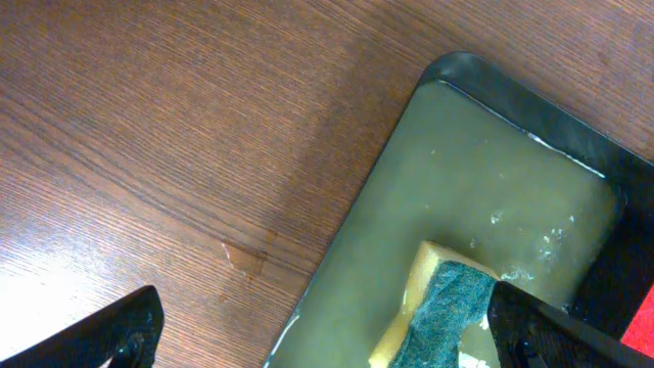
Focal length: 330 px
Prompt: In the unaltered camera image, is the shallow pale liquid located at (x=471, y=189) to the right or left of the gripper?
Response: right

Prompt: Reading the image line by line, starting at the top like a page of text, which of the sponge located at (x=451, y=282) or the shallow pale liquid located at (x=471, y=189) comes earlier?
Response: the shallow pale liquid

Prompt: If you cut the picture in two and binned the half with the sponge located at (x=451, y=282), which half, right or left, did you bin?
Response: right

Prompt: Going by the picture, should the shallow pale liquid located at (x=471, y=189) be shifted right or left to make it less off-centre?
Response: left

Prompt: If each object's y is its pixel distance from the top edge of the image, which is farther from zero, the shallow pale liquid located at (x=471, y=189) or the sponge located at (x=451, y=282)?
Response: the sponge

